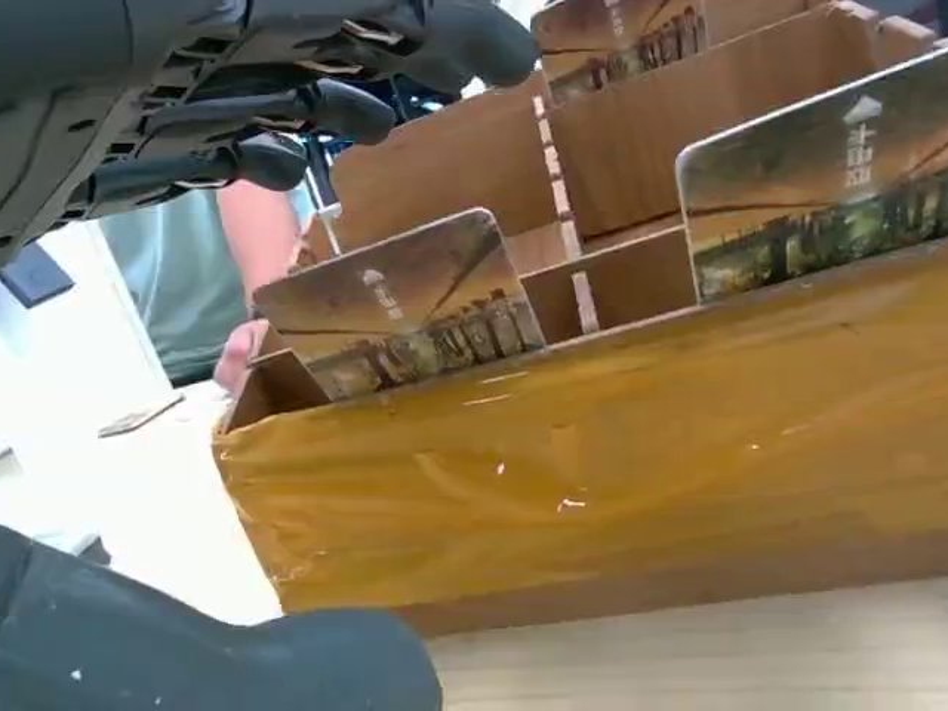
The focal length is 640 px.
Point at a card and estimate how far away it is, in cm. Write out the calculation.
Location: (409, 310)
Opposite edges: (295, 353), (515, 274)
Apparent size = √((515 − 295)² + (353 − 274)²) = 234 px
Actual size ≈ 5.2 cm
Depth = focal length × actual size / apparent size = 640 × 5.2 / 234 = 14.2 cm
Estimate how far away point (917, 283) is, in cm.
11.3
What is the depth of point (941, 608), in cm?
12.7
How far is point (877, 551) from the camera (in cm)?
13.3
